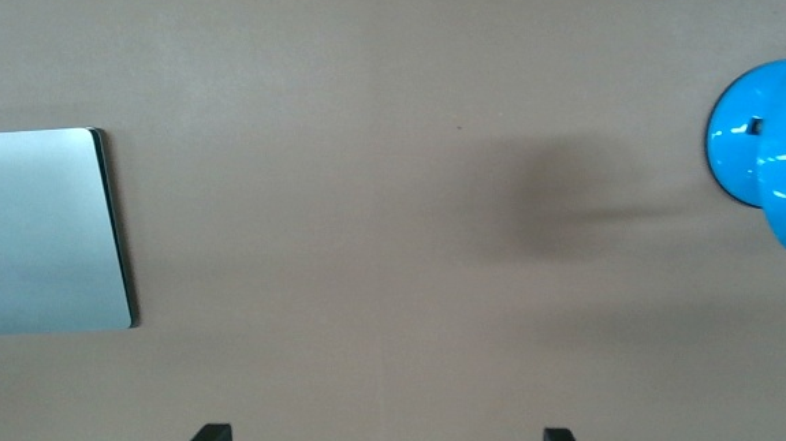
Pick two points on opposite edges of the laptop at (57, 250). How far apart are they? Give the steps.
Physical size ≈ 21.3 cm
Edge pixels: (53, 130), (60, 331)
Size in pixels = √((60 - 53)² + (331 - 130)²) = 201 px
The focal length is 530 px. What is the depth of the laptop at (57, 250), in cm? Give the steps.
Depth = focal length × physical size / size in pixels = 530 × 21.3 / 201 = 56.2 cm
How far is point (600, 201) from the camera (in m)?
0.528
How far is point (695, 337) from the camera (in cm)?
55.4
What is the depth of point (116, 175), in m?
0.537
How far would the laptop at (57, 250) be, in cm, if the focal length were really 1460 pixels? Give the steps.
Depth = focal length × physical size / size in pixels = 1460 × 21.3 / 201 = 154.7 cm
